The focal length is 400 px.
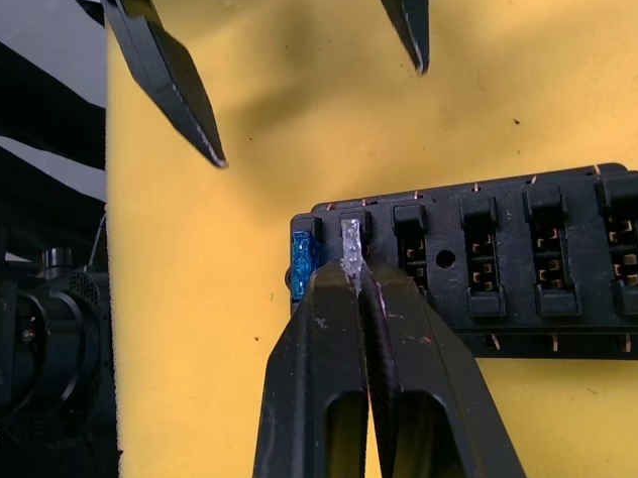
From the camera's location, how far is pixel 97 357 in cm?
26.6

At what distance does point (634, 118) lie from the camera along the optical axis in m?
0.12

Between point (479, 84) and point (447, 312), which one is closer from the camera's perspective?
point (447, 312)

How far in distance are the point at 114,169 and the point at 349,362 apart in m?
0.18

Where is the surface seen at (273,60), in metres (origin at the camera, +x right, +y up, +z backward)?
(-0.021, 0.081, -0.175)

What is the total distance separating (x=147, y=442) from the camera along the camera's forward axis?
14.8 cm

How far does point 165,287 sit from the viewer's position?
0.16m

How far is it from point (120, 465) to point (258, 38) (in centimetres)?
19.1

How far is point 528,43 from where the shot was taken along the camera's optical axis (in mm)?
137

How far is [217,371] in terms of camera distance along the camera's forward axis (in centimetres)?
14.5

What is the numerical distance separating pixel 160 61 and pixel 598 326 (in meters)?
0.14

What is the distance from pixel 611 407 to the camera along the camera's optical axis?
103mm

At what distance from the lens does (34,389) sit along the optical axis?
24.0cm

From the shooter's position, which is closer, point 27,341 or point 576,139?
point 576,139

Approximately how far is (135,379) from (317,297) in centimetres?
11.8

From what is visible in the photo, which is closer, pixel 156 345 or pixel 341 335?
pixel 341 335

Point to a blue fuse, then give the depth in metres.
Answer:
(303, 264), 0.112 metres

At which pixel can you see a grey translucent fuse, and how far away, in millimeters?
(350, 242), 105 millimeters

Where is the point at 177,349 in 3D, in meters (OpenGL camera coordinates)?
(-0.056, -0.044, -0.154)
